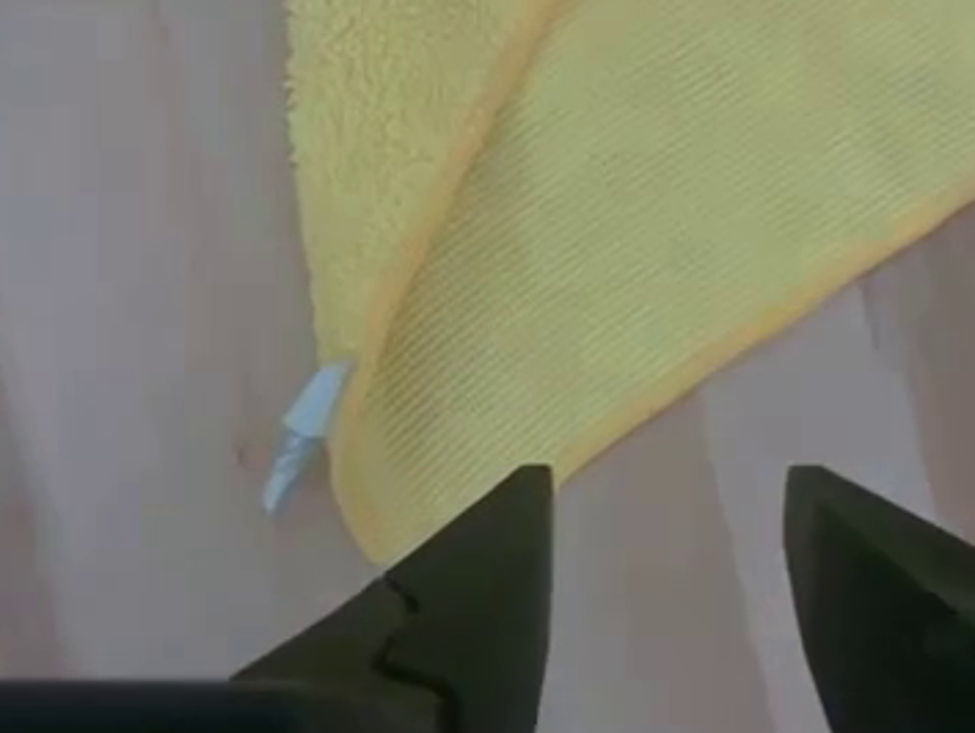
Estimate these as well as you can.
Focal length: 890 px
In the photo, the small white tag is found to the left of the gripper.
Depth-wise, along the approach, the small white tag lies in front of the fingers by 2.7 inches.
